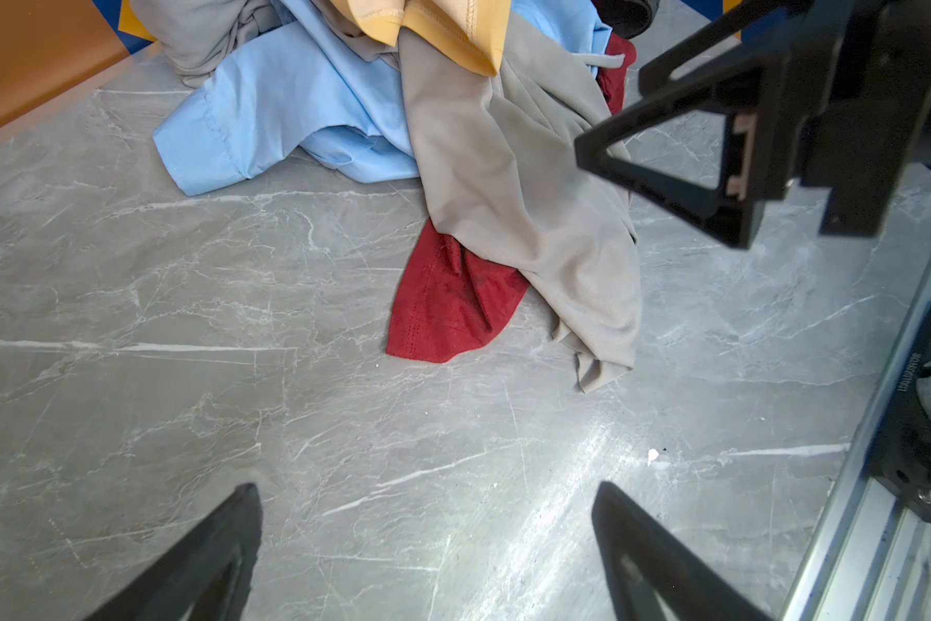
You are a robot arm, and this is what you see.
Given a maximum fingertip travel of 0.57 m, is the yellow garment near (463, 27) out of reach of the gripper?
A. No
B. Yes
A
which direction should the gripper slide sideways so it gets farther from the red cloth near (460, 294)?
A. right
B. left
B
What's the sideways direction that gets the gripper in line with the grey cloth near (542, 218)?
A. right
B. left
A
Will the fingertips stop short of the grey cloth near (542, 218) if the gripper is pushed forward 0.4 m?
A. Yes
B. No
B
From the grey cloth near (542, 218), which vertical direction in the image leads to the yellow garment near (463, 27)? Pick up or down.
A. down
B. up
B
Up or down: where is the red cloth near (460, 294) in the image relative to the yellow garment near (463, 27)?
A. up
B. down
B
